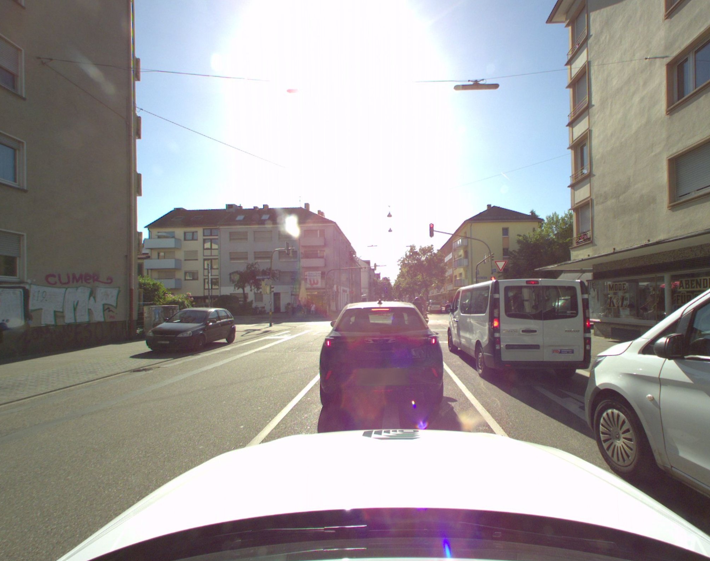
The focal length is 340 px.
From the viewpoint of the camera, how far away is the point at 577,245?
14.2 m

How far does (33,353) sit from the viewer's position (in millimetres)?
11436

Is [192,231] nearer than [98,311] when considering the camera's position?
No

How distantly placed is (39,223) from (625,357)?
1533 cm

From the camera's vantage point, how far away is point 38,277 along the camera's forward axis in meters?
11.7

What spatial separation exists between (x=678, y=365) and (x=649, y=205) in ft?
36.1

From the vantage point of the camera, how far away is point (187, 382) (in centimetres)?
725

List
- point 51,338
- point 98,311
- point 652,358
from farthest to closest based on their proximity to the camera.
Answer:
point 98,311 → point 51,338 → point 652,358

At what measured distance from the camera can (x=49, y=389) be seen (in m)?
7.05

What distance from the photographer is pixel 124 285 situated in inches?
596

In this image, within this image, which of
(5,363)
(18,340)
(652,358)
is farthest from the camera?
(18,340)

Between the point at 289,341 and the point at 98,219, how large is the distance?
8.42 meters

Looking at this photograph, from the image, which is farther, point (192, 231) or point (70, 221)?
point (192, 231)

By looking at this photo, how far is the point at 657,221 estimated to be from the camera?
983 centimetres

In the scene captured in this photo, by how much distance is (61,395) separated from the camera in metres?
6.53

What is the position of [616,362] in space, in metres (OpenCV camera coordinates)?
(2.37, 0.73, 2.87)

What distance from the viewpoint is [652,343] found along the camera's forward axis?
2.25 metres

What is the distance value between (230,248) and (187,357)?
41.0 m

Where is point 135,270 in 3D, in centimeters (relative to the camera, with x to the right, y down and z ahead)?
(-930, -38, 1579)

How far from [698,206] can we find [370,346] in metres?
10.1

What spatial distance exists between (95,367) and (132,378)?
2317mm

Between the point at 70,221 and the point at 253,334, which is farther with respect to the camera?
the point at 253,334

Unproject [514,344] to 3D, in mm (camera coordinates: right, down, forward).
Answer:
(2927, 1152, 5974)
